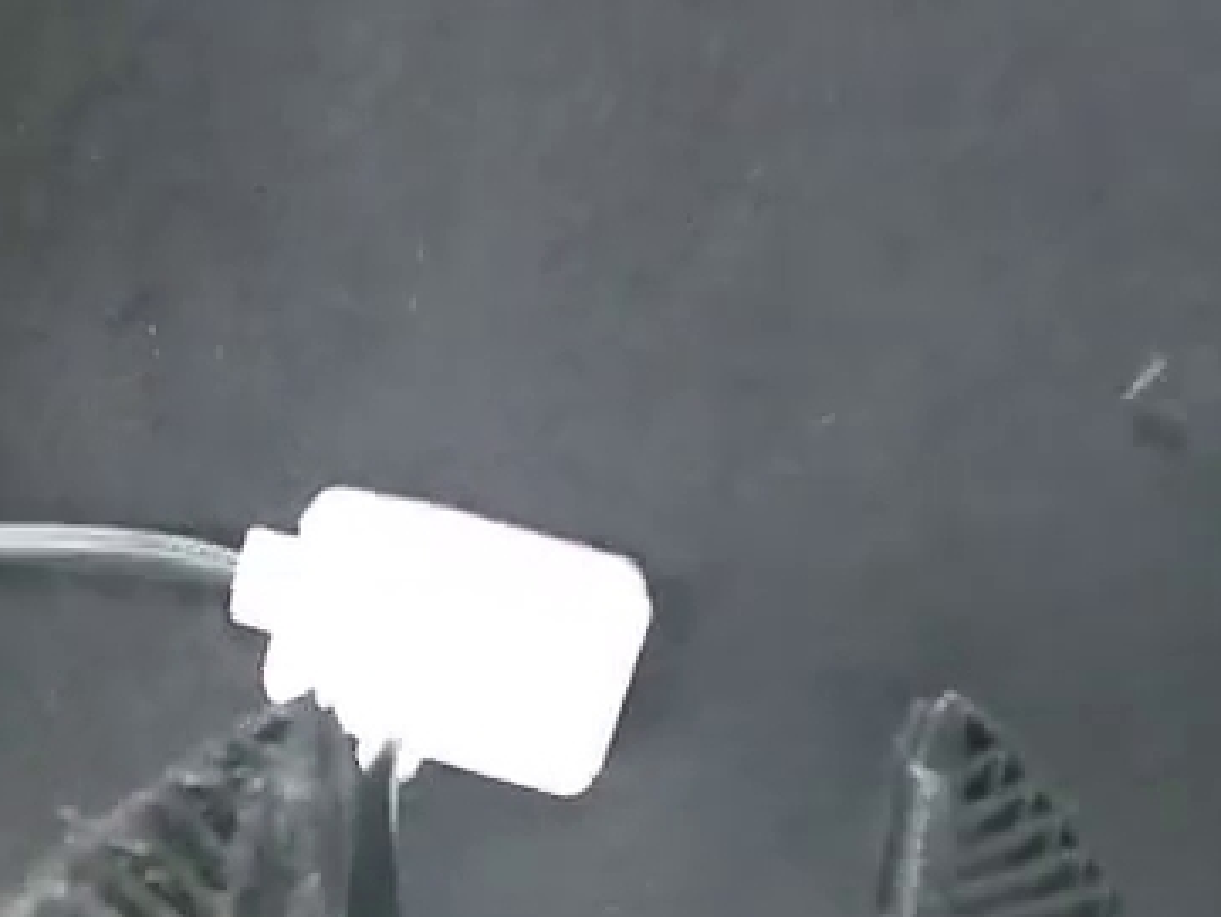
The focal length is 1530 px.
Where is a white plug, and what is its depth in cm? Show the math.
Position in the image: (471, 644)
Opposite edges: (236, 587), (624, 693)
Size in pixels = √((624 - 236)² + (693 - 587)²) = 402 px
True size ≈ 5.7 cm
Distance = focal length · true size / size in pixels = 1530 · 5.7 / 402 = 21.7 cm
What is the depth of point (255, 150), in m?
0.213
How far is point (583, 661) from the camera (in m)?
0.211
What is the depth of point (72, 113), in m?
0.212
